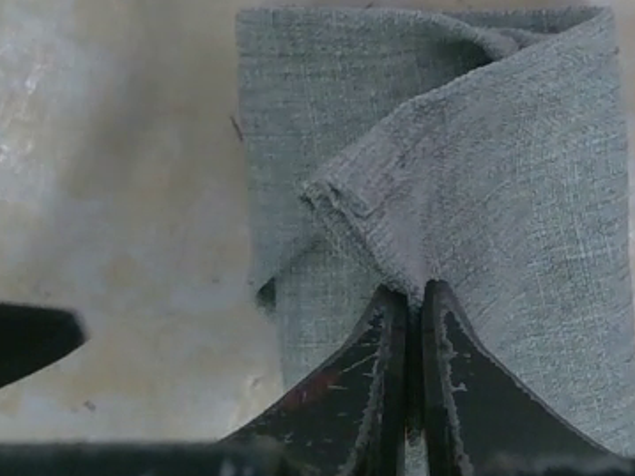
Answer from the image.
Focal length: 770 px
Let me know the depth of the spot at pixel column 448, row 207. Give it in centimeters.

16.4 cm.

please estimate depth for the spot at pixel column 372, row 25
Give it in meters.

0.180 m.

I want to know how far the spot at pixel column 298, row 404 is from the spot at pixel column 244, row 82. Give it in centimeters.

11.5 cm.

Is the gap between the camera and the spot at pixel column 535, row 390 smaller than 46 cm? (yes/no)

Yes.

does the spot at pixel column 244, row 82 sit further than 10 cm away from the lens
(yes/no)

Yes.

